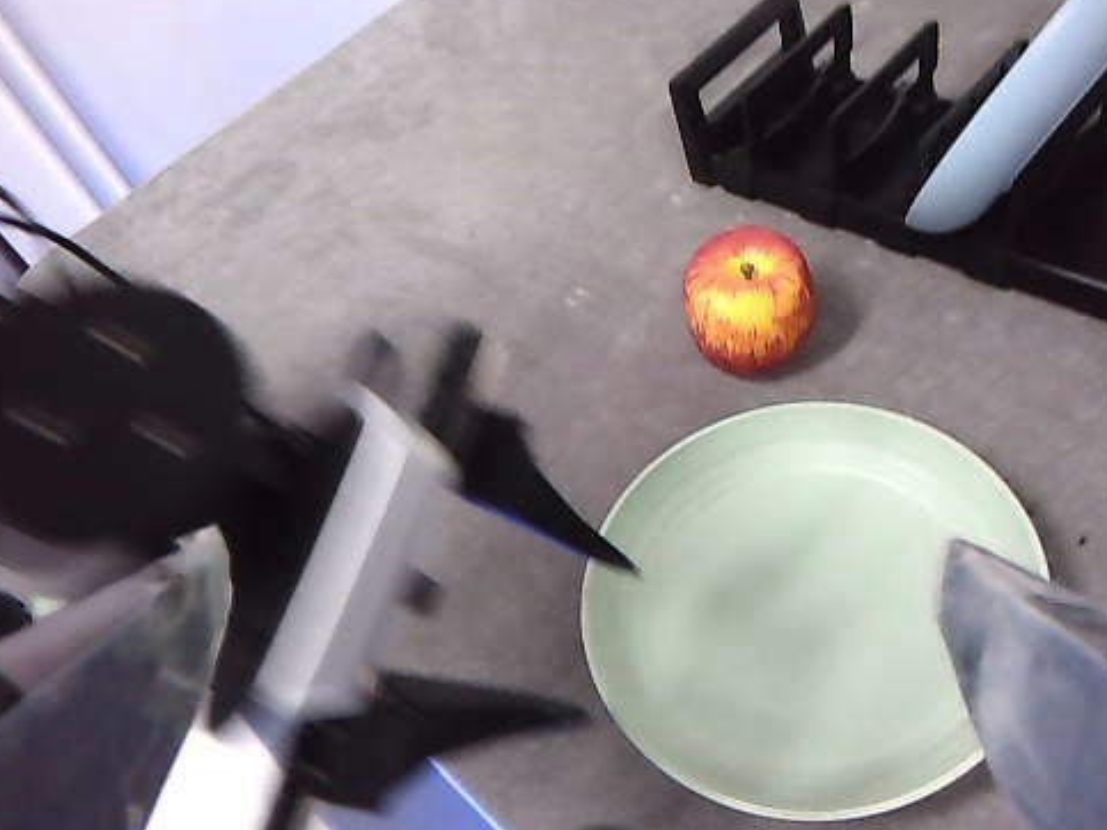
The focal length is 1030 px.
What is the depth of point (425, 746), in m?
0.285
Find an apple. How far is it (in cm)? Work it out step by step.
Pixel: (750, 303)
Opposite edges: (726, 230), (771, 365)
Span in the image = √((771 - 726)² + (365 - 230)²) = 142 px
True span ≈ 7.5 cm
Distance from the camera = focal length · true span / span in the image = 1030 · 7.5 / 142 = 54.4 cm
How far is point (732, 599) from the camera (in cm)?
48.1
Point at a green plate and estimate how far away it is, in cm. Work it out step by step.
Pixel: (771, 659)
Opposite edges: (734, 804), (875, 409)
Span in the image = √((875 - 734)² + (804 - 409)²) = 419 px
True span ≈ 19.2 cm
Distance from the camera = focal length · true span / span in the image = 1030 · 19.2 / 419 = 47.2 cm
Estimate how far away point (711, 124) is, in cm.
65.5
